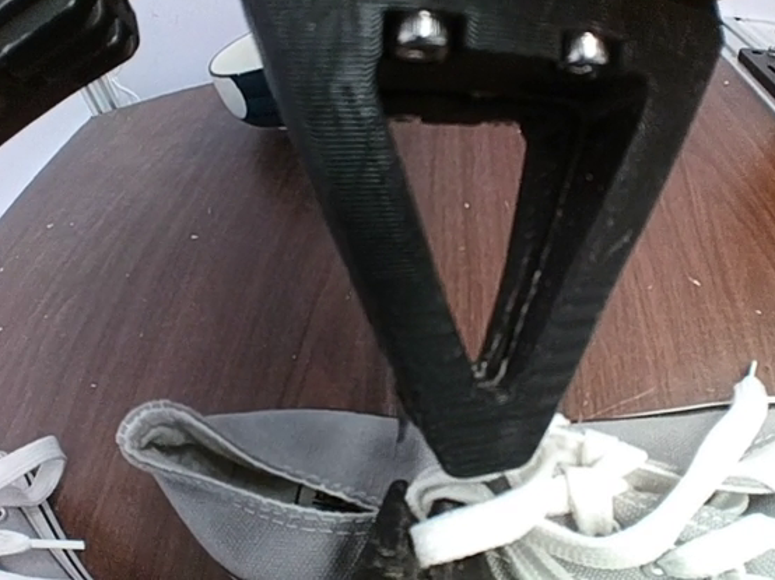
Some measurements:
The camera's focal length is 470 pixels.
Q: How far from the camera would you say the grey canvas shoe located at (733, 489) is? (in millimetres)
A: 88
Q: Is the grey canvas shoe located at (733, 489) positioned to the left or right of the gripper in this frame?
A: right
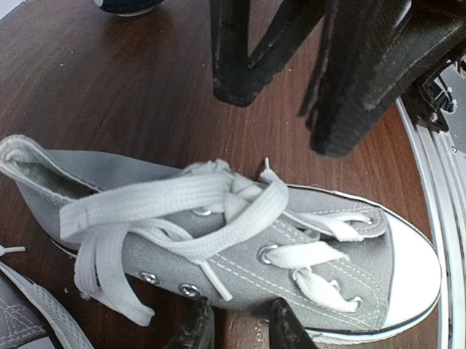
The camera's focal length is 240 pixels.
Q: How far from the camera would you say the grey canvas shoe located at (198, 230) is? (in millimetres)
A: 86
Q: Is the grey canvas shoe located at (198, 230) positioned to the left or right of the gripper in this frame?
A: left
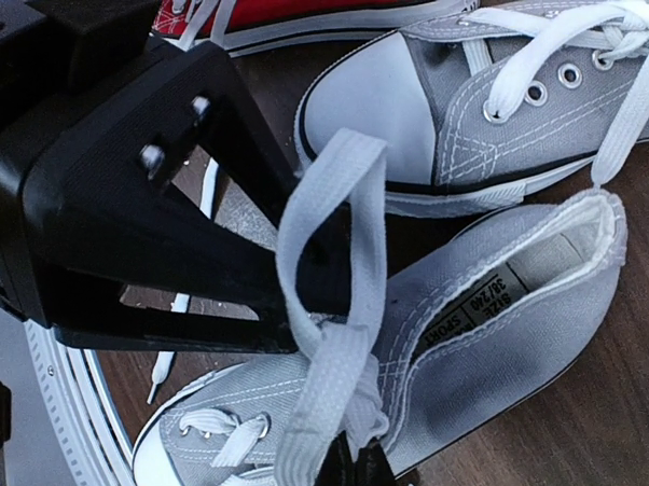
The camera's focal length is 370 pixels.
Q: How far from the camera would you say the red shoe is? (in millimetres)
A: 170
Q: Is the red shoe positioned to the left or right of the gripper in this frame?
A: left
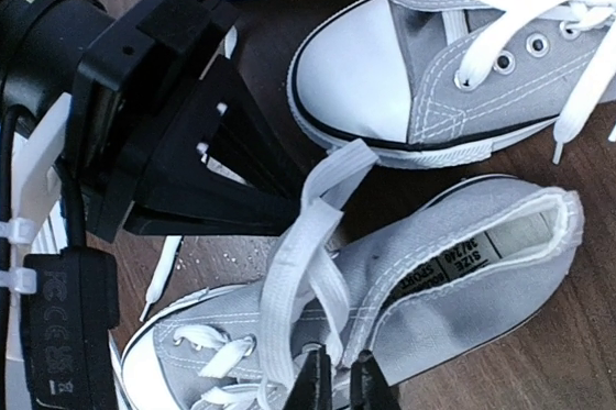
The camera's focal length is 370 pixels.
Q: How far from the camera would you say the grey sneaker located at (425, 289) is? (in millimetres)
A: 124
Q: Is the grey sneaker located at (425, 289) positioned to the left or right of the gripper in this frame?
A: right
